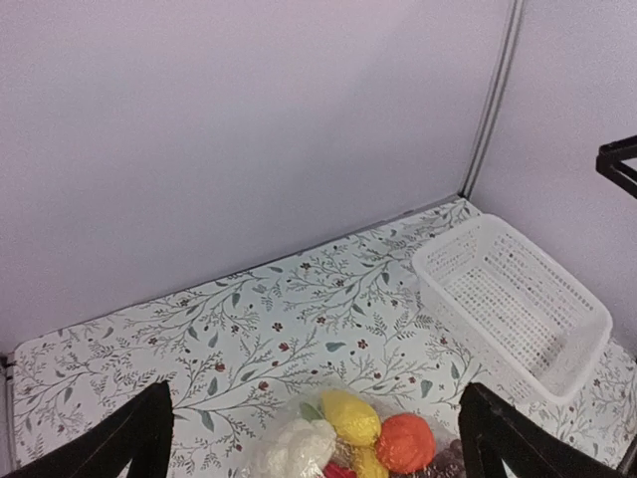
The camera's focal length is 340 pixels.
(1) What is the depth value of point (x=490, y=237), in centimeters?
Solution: The camera sees point (x=490, y=237) at a depth of 64.0 cm.
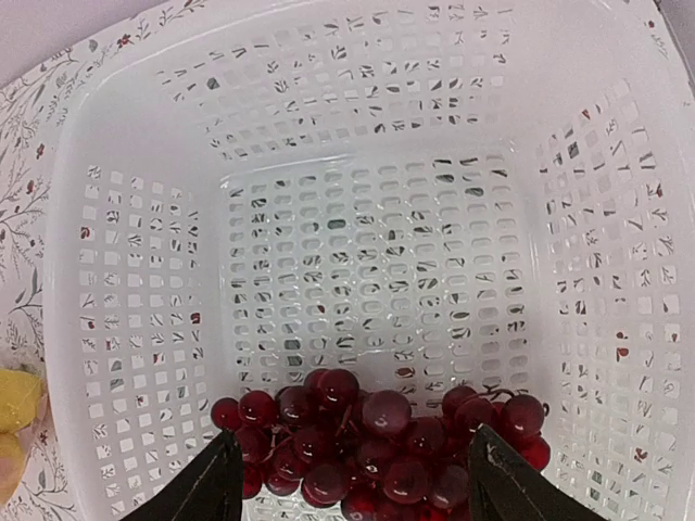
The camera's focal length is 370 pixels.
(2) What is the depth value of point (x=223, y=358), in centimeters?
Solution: The camera sees point (x=223, y=358) at a depth of 21.8 cm.
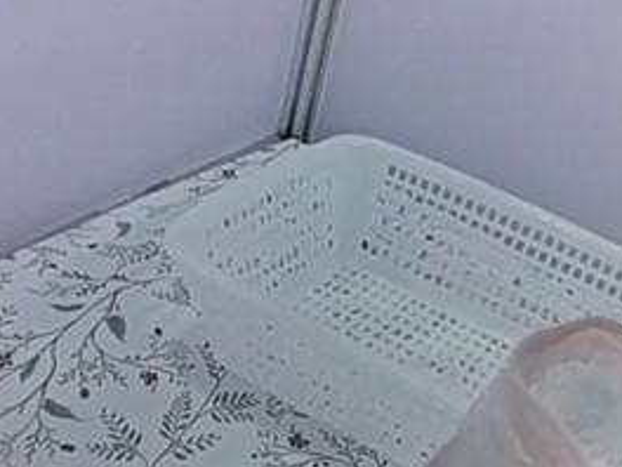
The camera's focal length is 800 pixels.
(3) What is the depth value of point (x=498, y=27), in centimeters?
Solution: The camera sees point (x=498, y=27) at a depth of 78.4 cm.
